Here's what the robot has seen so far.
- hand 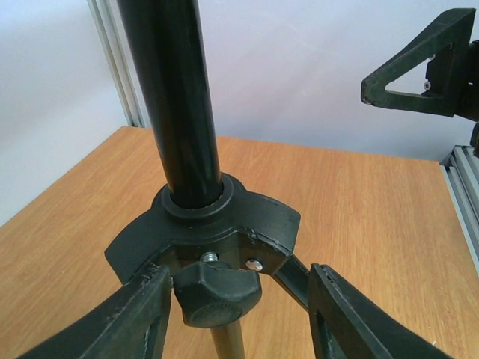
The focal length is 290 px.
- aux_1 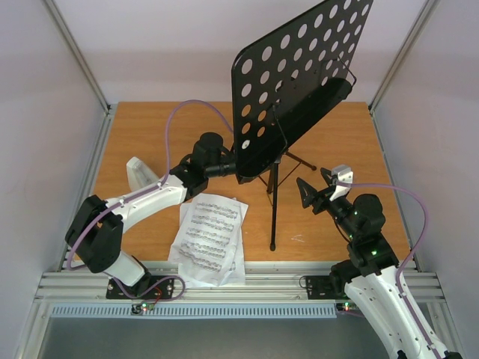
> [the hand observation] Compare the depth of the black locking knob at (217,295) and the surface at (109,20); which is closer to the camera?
The black locking knob at (217,295)
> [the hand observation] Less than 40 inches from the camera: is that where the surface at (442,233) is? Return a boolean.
True
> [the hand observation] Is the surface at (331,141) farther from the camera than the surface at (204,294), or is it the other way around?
The surface at (331,141)
